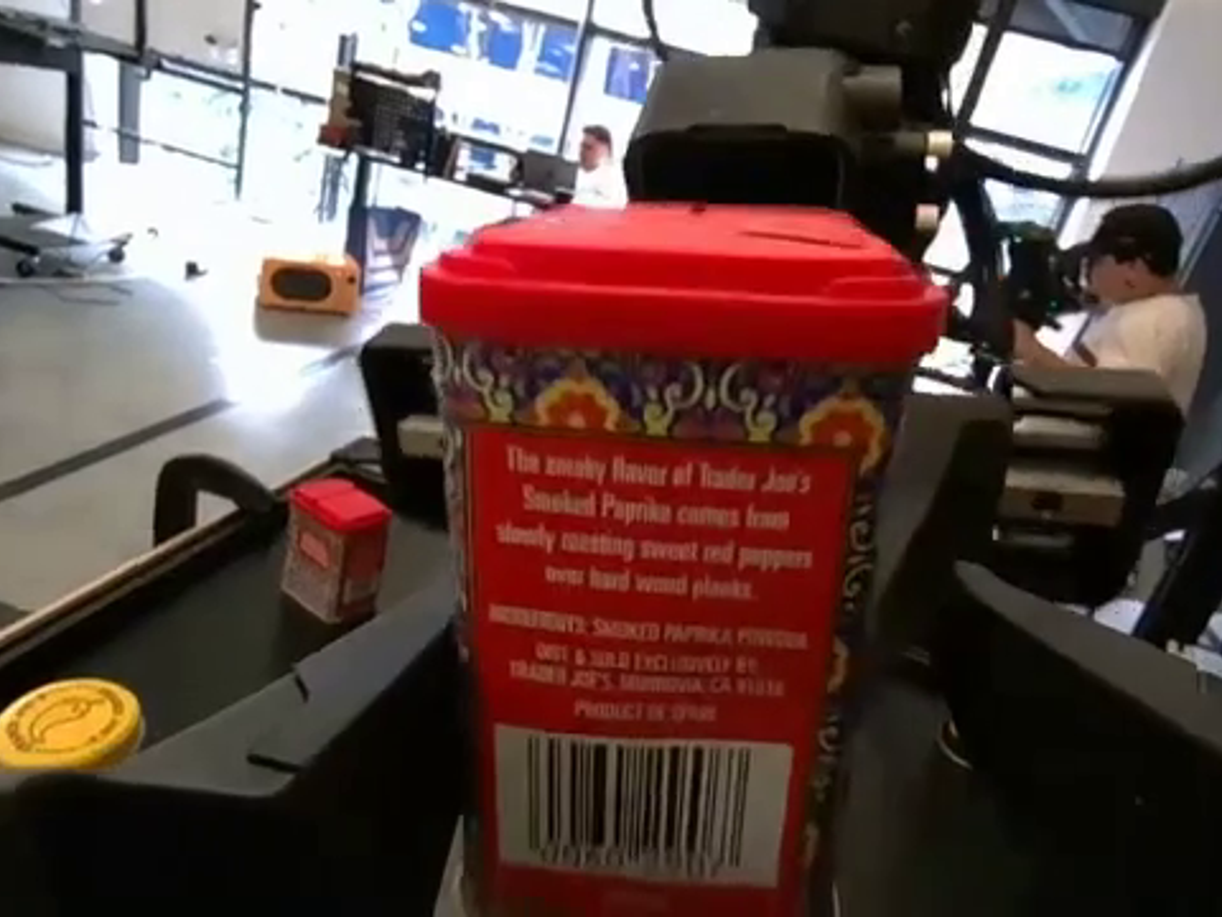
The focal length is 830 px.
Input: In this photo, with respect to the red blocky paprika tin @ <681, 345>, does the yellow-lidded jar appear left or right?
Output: Left
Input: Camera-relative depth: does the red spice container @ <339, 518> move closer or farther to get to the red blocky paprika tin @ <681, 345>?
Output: Closer
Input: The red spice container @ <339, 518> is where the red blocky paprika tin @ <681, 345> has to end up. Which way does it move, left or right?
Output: Left
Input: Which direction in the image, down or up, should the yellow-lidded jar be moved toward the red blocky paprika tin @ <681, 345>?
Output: Up
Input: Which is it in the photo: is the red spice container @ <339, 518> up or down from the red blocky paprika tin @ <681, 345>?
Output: Down
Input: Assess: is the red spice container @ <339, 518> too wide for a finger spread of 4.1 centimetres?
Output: Yep
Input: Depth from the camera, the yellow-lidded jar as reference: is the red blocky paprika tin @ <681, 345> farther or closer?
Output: Closer
